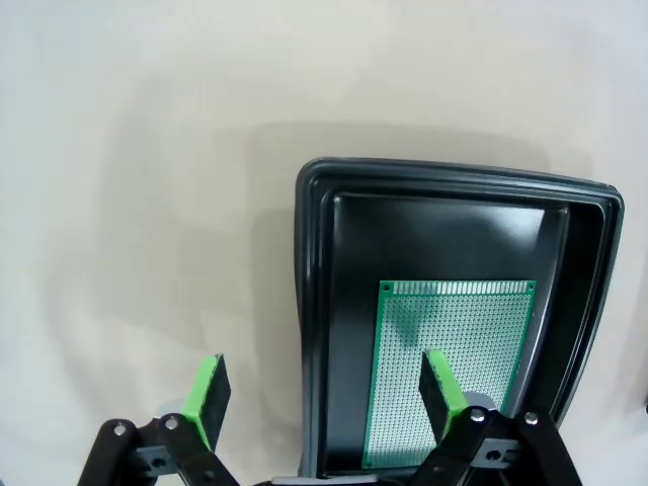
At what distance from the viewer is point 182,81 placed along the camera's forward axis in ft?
0.453

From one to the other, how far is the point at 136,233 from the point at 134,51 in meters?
0.086

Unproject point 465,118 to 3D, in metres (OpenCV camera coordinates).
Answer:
(0.061, -0.056, 0.144)

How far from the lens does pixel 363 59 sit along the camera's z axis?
5.42 inches

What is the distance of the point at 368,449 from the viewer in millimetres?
185

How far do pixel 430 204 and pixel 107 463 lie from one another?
0.492 feet

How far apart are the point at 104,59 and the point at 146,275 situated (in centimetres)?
10.7

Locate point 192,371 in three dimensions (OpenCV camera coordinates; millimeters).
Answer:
(-68, 63, 171)

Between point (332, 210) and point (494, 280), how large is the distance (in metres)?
0.085

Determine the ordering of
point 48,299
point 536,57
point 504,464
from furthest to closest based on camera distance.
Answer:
point 48,299
point 536,57
point 504,464

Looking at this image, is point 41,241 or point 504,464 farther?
point 41,241

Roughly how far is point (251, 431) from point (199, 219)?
0.118 m

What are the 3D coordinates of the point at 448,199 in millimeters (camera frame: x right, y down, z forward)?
(52, -20, 149)

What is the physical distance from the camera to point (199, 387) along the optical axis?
0.113m

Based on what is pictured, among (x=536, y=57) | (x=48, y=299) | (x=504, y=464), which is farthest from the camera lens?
(x=48, y=299)

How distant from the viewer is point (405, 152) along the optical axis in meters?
0.147

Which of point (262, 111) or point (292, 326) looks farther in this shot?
point (292, 326)

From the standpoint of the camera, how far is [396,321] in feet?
0.539

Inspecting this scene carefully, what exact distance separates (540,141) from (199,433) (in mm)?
182

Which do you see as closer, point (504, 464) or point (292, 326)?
point (504, 464)

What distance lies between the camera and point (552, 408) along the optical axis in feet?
0.501

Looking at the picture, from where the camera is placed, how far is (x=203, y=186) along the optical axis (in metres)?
0.149

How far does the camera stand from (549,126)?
0.473 feet
